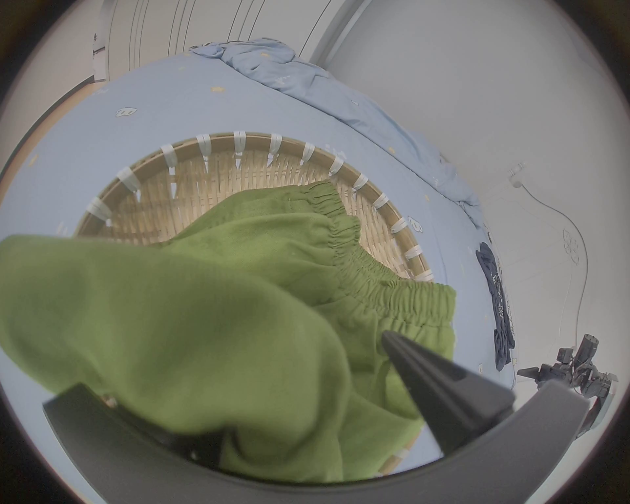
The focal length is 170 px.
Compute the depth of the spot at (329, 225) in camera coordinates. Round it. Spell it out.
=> thirteen centimetres
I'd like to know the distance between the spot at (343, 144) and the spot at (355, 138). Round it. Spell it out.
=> ten centimetres
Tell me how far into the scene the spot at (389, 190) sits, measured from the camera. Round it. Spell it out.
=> thirty-seven centimetres
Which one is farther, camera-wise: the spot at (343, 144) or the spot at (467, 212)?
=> the spot at (467, 212)
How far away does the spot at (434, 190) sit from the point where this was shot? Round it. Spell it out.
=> fifty-eight centimetres
